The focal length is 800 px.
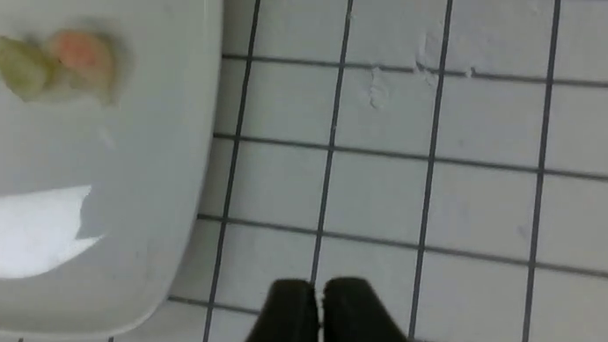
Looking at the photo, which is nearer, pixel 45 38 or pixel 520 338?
pixel 520 338

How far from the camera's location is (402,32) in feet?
1.225

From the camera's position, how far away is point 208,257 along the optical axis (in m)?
0.385

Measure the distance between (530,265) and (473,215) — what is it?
3.1 centimetres

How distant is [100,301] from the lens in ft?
1.287

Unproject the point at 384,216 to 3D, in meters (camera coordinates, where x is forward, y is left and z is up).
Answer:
(0.366, -0.037, -0.021)

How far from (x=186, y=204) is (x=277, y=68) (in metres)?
0.079

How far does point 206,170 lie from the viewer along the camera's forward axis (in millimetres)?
387

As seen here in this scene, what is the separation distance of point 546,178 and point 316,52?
0.121 m

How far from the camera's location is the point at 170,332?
387 mm

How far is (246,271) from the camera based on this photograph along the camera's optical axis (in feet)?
1.246

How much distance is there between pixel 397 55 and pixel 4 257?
8.77 inches

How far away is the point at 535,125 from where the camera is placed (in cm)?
35.4

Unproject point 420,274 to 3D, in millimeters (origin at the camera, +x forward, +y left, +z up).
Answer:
(360, -52, -46)

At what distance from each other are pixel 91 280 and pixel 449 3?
0.718 feet

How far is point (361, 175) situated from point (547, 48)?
10.1 centimetres

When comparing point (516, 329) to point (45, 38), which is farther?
point (45, 38)

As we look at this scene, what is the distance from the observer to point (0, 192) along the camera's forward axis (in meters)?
0.415

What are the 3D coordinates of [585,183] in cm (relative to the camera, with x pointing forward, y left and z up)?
(34.7, -12.1, -0.5)

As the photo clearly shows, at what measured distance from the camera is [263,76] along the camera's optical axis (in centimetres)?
38.8
